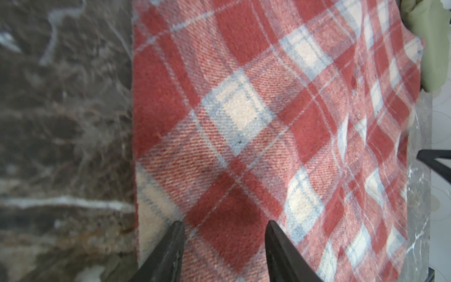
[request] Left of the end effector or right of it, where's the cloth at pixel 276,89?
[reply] right
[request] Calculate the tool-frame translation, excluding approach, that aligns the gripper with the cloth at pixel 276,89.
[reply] 0.042 meters right and 0.066 meters up
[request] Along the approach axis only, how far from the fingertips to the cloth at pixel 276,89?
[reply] approximately 0.063 meters
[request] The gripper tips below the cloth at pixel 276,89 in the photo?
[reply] yes
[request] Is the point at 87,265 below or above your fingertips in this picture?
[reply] below
